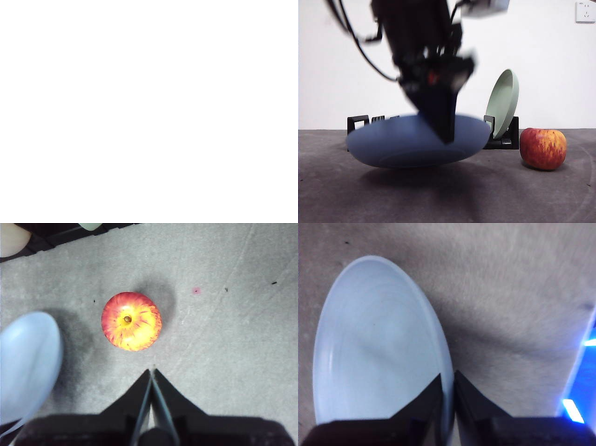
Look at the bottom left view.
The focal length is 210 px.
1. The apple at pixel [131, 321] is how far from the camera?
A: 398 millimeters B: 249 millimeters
B: 249 millimeters
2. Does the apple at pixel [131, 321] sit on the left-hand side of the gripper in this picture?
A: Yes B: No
A: Yes
